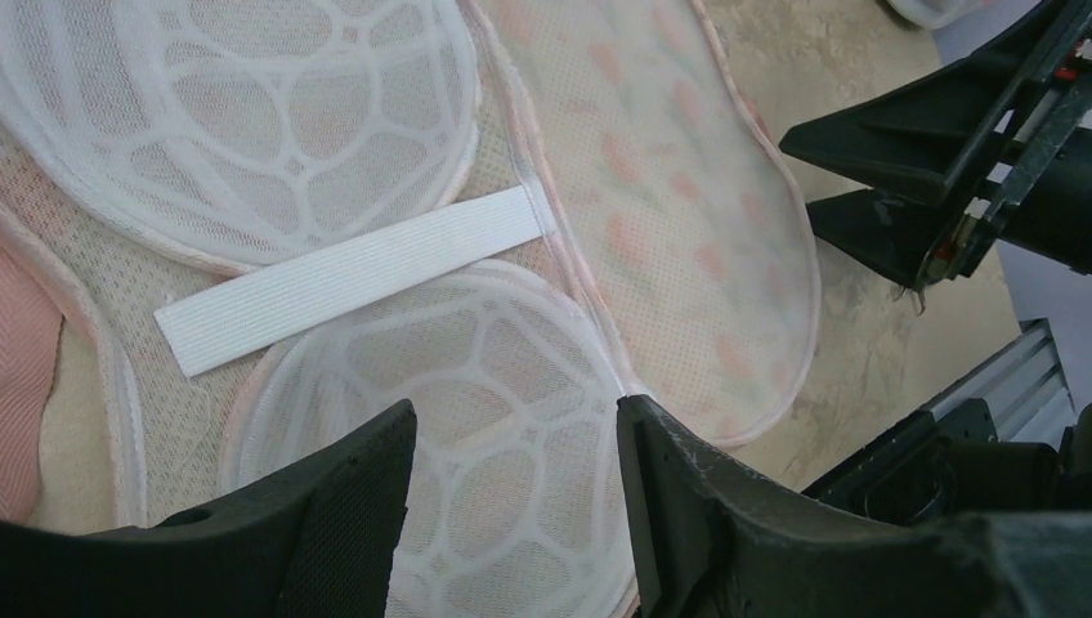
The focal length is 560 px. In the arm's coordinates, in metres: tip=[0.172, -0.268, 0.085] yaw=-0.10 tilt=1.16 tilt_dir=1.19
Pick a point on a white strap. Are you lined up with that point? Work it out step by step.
White strap: pixel (305, 290)
Where the gripper would land if lowered vertically: (427, 420)
Offset right in the picture ≈ -0.048 m
Offset up in the picture ≈ 0.043 m
Picture right, in the arm's axes = (cos(yaw), sin(yaw)) = (cos(-0.10), sin(-0.10)) = (0.995, -0.100)
Picture up, in the arm's axes = (-sin(yaw), cos(yaw)) = (0.100, 0.995)
Move = offset right × picture right + offset up × picture up = -0.048 × (0.995, -0.100) + 0.043 × (0.100, 0.995) = (-0.043, 0.048) m
Goal = tip + move = (0.172, -0.268) + (-0.043, 0.048) = (0.129, -0.220) m
Length of the move = √((-0.043)² + 0.048²) = 0.064 m
Lined up (within 0.02 m)? 0.064 ≥ 0.02, so no
